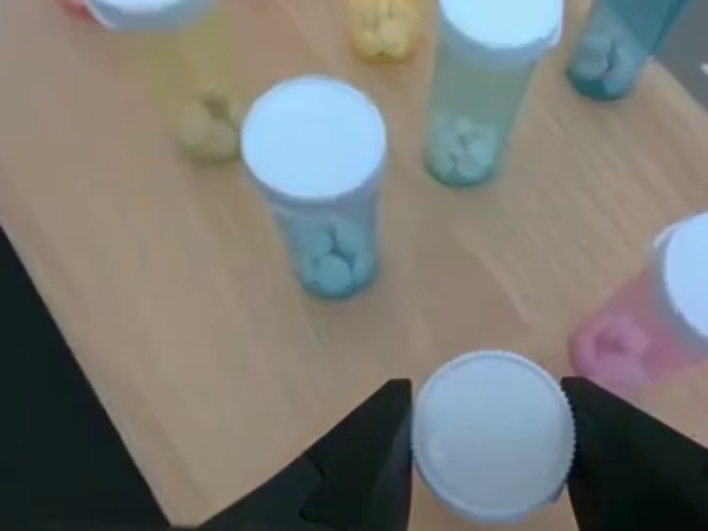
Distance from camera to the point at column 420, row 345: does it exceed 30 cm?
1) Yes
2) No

2

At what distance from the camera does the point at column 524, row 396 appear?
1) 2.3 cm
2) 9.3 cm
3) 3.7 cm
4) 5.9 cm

2

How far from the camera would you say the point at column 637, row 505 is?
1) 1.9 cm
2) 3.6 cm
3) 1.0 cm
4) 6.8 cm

4

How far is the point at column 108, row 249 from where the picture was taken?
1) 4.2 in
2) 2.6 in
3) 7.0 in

3

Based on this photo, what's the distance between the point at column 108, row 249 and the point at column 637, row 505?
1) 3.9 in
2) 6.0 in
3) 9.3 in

2

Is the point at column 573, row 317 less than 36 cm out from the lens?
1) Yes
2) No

1

